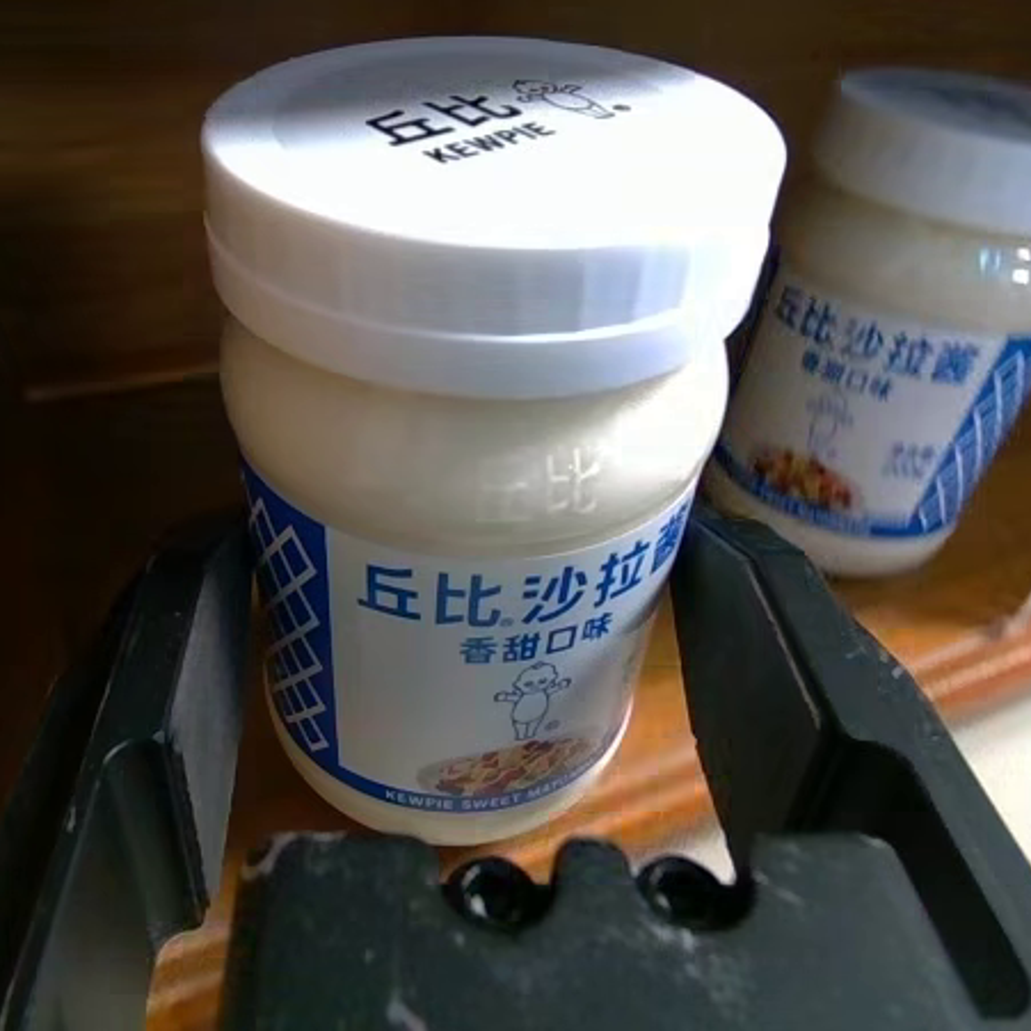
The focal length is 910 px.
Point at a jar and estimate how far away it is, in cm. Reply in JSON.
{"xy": [485, 243], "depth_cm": 6.3}
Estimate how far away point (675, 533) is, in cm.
9.2
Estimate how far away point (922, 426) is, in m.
0.17
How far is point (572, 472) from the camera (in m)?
0.08
